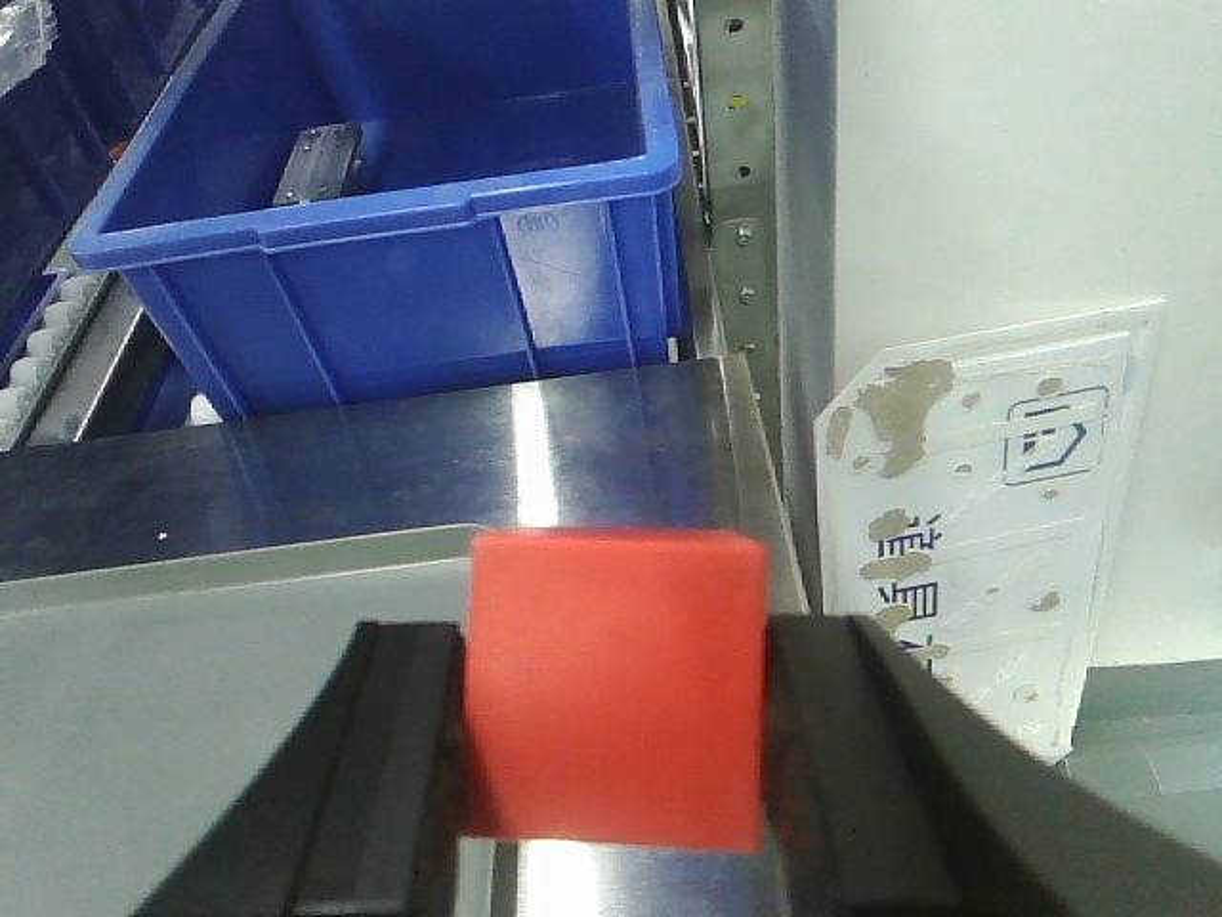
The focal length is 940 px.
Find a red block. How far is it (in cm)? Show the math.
Location: (617, 640)
Opposite edges: (610, 842), (618, 530)
Apparent size = sqrt((618 - 610)^2 + (842 - 530)^2) = 312 px
Physical size ≈ 3.5 cm
Distance from the camera = focal length * physical size / apparent size = 940 * 3.5 / 312 = 10.5 cm
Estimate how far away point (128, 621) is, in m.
0.471
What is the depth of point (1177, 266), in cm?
79.9
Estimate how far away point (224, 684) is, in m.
0.430
